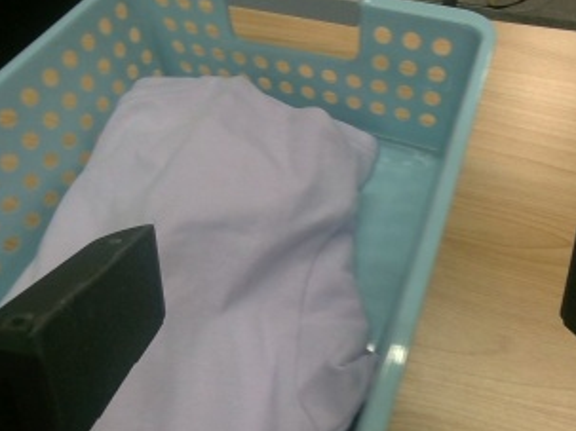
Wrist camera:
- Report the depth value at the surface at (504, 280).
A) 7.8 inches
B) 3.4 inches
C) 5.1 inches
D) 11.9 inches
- A) 7.8 inches
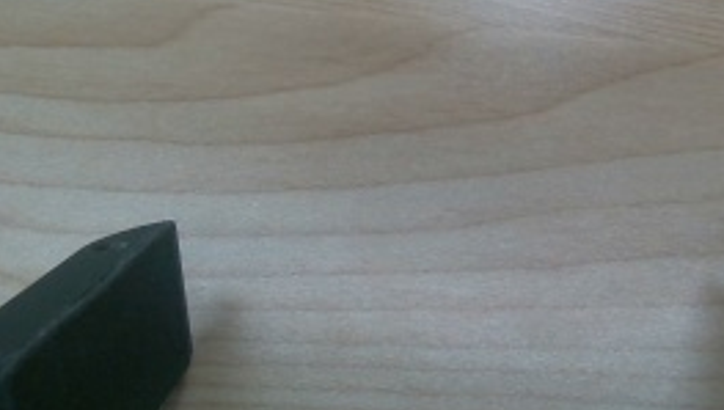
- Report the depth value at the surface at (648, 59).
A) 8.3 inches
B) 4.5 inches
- B) 4.5 inches
